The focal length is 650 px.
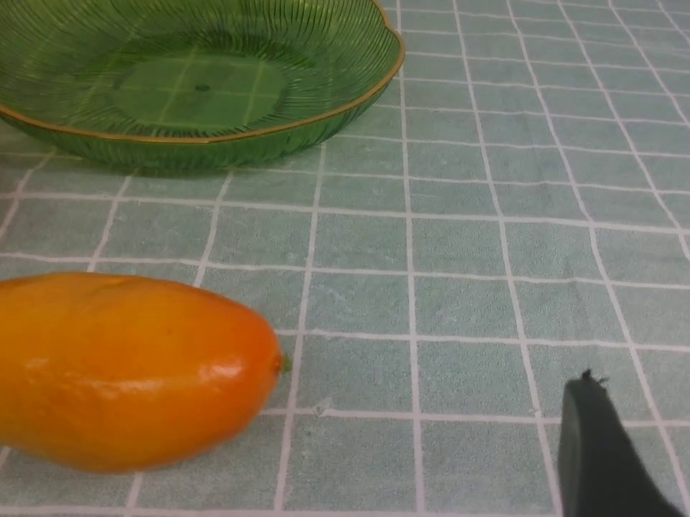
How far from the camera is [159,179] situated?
351 millimetres

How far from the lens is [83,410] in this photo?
192mm

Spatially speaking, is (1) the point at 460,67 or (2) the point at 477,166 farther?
(1) the point at 460,67

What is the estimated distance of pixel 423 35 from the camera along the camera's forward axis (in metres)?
0.50

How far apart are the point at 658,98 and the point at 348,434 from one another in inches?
13.44

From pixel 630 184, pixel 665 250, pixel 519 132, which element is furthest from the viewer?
pixel 519 132

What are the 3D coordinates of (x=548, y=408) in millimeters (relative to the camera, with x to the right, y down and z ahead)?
(79, 58, 248)

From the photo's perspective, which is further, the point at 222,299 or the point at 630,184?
the point at 630,184

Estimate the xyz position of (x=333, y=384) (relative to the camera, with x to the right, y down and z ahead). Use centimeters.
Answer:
(-0.5, 4.9, 25.5)

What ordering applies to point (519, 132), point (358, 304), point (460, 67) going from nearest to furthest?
1. point (358, 304)
2. point (519, 132)
3. point (460, 67)

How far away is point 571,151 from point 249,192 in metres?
0.19

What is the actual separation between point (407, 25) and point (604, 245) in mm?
270

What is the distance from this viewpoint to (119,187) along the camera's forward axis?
34.5 cm

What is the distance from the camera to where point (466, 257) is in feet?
1.02

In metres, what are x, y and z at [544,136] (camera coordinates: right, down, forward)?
(0.123, -0.076, 0.397)

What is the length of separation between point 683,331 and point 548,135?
0.539 feet

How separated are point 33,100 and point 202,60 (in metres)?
0.11

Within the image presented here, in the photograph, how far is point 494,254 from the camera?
0.31 metres

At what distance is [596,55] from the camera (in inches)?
19.01

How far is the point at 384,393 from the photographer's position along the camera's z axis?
0.25 metres

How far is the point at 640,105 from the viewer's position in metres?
0.43

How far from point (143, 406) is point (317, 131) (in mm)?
193

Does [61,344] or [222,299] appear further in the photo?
[222,299]
